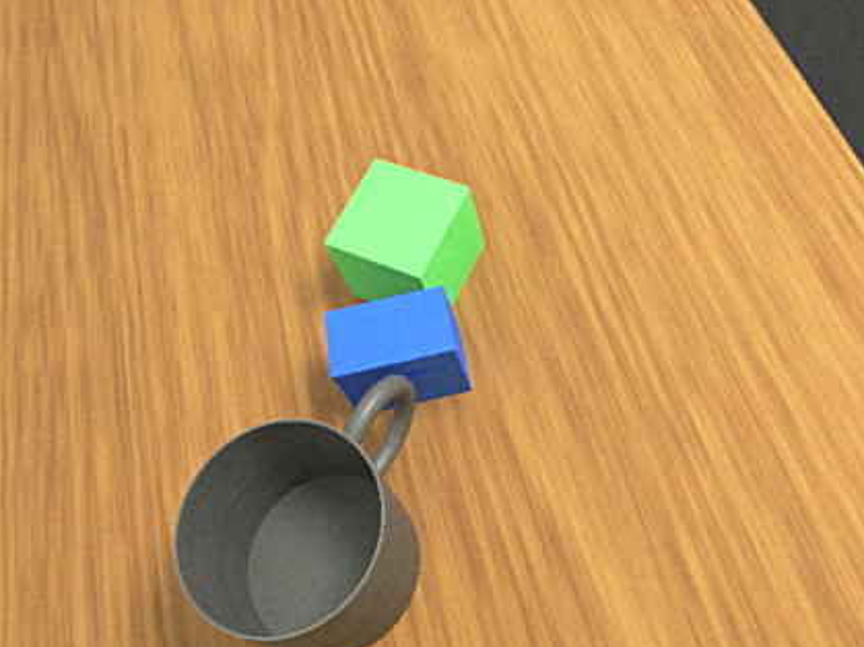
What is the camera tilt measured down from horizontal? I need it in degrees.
~61°
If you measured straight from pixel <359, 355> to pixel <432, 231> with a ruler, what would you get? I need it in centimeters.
~7.4 centimeters
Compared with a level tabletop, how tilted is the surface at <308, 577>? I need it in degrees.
~0°
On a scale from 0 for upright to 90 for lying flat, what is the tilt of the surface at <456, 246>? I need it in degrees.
~0°
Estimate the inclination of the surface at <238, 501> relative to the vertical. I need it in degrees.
~2°
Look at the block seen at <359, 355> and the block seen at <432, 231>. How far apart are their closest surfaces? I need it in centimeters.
~0.5 centimeters
